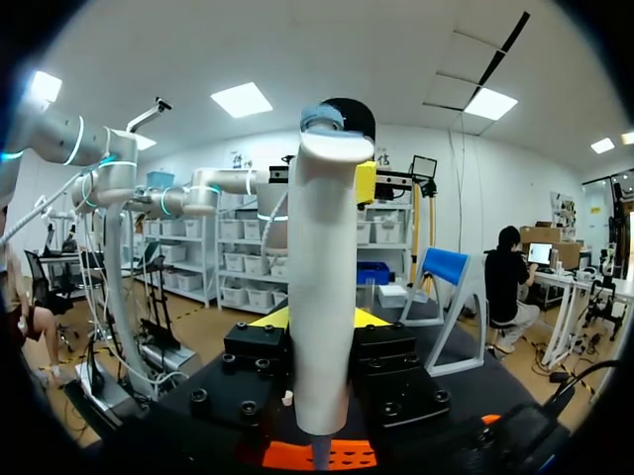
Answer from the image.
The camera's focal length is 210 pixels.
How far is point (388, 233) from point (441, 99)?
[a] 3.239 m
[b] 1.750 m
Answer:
[b] 1.750 m
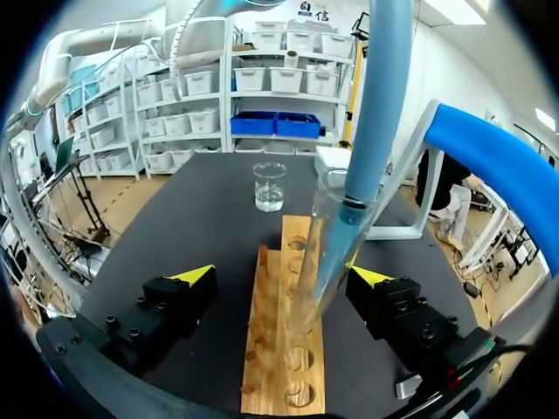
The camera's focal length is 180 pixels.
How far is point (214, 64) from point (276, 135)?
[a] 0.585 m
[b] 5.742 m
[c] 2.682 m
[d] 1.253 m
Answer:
[d] 1.253 m
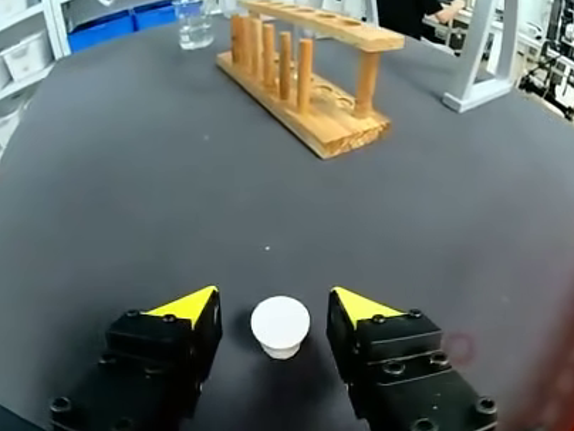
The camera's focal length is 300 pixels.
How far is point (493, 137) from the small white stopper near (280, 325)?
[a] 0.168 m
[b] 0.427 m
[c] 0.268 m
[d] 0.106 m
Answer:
[c] 0.268 m
